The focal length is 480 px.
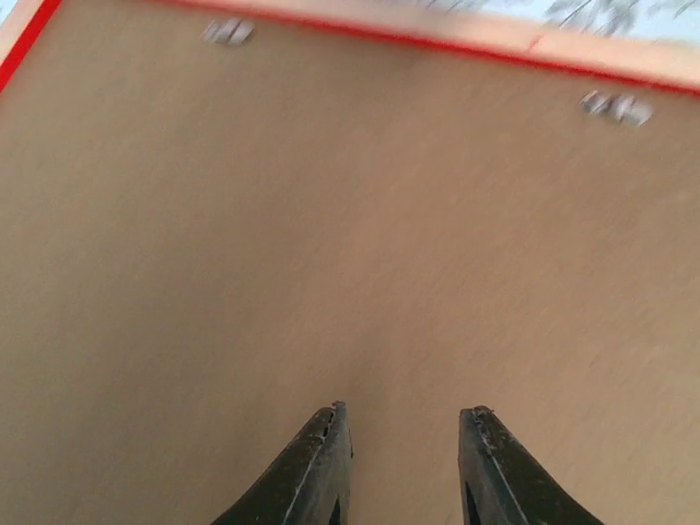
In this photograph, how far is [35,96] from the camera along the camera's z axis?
0.771 ft

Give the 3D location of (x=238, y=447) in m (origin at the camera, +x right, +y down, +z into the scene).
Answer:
(-0.036, 0.061, 0.160)

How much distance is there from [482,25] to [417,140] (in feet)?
0.185

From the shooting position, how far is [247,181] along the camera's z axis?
0.191 meters

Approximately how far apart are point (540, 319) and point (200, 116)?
0.160m

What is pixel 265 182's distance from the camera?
189mm

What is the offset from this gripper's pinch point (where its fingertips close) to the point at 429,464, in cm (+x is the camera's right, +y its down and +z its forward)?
(1.4, 2.8, 5.0)

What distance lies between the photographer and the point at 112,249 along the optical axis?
0.196 m

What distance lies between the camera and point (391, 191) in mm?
176

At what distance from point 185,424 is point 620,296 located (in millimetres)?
151

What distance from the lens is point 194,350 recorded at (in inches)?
6.85

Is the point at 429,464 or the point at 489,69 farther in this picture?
the point at 489,69

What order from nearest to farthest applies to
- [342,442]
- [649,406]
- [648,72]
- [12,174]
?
[342,442] < [649,406] < [648,72] < [12,174]

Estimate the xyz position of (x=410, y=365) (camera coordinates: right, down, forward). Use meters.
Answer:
(0.020, 0.034, 0.154)

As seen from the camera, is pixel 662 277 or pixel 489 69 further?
pixel 489 69

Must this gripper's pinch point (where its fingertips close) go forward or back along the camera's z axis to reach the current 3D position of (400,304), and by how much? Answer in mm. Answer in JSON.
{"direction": "forward", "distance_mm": 67}

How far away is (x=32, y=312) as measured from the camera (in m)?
0.197

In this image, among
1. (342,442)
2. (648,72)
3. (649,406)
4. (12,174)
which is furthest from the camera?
(12,174)

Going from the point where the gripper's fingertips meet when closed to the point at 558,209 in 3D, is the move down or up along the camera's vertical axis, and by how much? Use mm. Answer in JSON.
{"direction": "up", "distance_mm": 53}

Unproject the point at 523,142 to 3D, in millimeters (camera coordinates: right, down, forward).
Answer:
(64, -44, 170)

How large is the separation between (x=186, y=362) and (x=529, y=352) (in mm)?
118

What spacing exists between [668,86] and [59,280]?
24.6 centimetres

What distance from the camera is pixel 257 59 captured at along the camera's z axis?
21.2cm

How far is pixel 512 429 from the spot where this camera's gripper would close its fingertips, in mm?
63

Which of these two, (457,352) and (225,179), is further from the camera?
(225,179)

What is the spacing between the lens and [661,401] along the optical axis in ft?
0.441

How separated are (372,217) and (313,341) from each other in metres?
0.049
